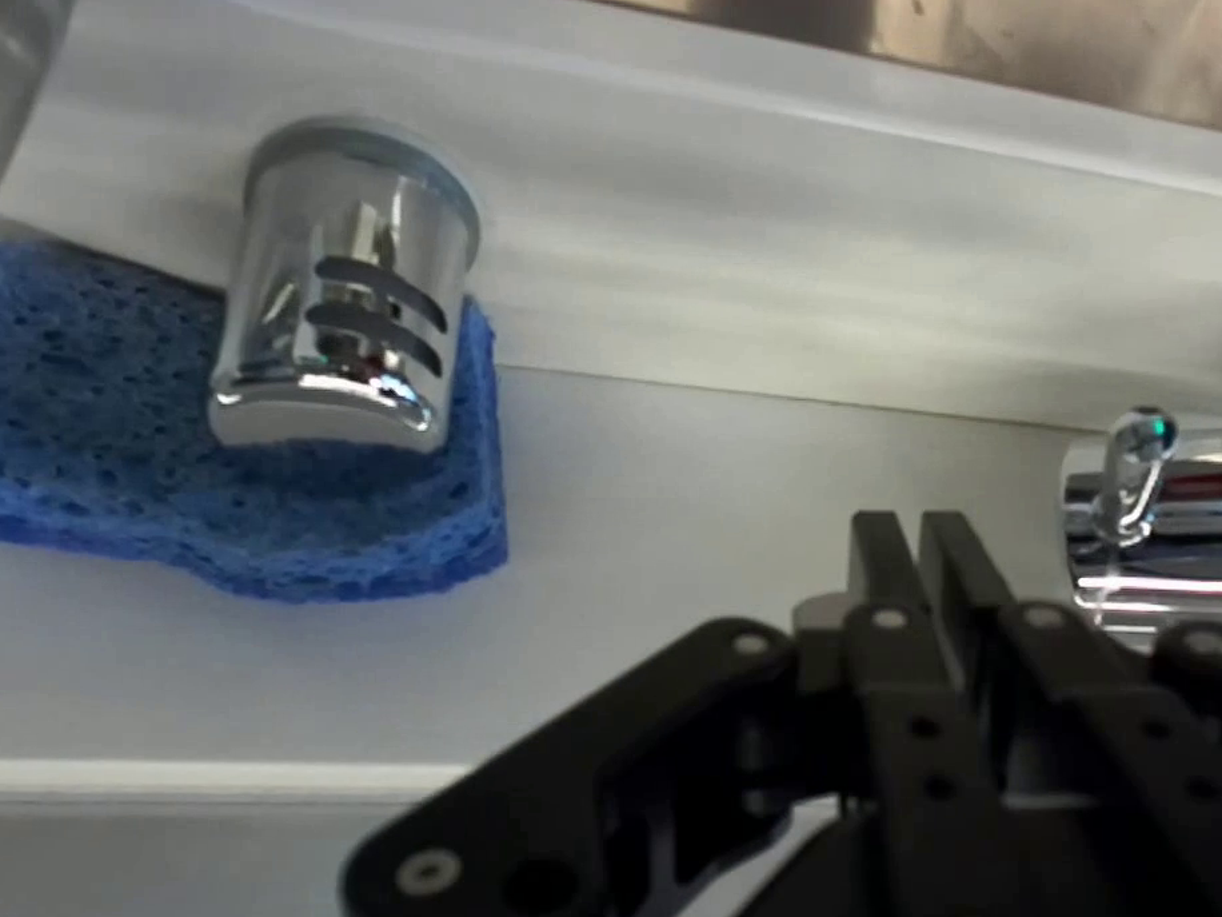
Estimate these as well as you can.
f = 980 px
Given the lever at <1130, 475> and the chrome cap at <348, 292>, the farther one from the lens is the lever.
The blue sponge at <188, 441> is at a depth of 187 millimeters.
